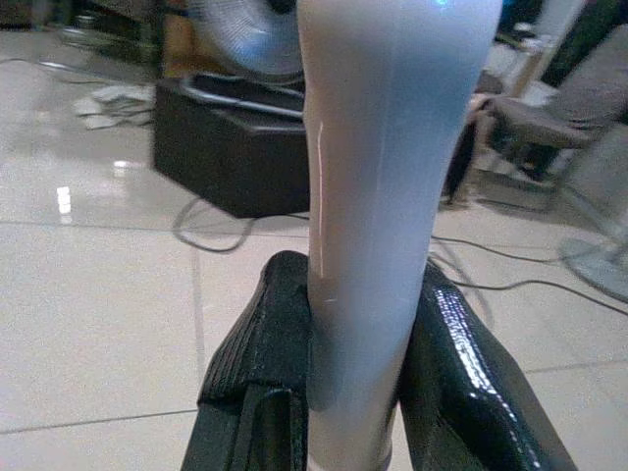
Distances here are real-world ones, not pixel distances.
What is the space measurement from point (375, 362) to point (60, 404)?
30.01 inches

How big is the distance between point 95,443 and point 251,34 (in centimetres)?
88.1

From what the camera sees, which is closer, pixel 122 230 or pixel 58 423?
pixel 58 423

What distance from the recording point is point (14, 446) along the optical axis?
1.927 feet

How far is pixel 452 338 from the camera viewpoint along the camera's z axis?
6.5 centimetres

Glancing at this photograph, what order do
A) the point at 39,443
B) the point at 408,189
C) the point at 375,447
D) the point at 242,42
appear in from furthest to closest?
the point at 242,42 > the point at 39,443 > the point at 375,447 > the point at 408,189

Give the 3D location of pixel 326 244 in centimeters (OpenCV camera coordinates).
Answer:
(0.1, 0.1, 6.4)

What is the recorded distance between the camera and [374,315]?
0.07 m

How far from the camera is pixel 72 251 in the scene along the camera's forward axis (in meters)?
0.87

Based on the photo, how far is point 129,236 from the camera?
0.95 metres

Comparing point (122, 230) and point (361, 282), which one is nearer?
point (361, 282)

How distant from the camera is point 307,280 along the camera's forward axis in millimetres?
72

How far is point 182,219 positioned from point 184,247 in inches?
4.39

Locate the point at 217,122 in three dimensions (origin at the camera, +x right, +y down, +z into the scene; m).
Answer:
(-0.251, -0.283, 0.985)

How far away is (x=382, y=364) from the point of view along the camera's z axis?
2.83 inches

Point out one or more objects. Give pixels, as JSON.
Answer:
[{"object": "pale broom handle", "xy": [387, 176]}]

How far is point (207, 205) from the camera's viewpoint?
1.12 m
